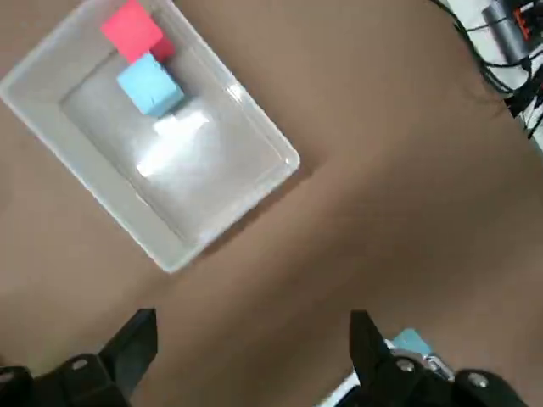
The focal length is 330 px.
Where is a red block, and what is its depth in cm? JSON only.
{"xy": [131, 30], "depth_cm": 43.4}
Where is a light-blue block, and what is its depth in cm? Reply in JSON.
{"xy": [149, 86], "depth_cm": 44.8}
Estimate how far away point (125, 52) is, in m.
0.438
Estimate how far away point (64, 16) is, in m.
0.487
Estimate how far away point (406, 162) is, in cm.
52.9
